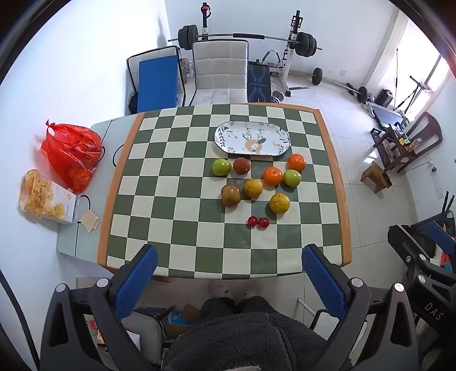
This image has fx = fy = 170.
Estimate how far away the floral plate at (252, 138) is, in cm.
63.1
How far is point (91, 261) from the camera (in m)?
0.45
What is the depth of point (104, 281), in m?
0.07
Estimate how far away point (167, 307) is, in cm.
98.4
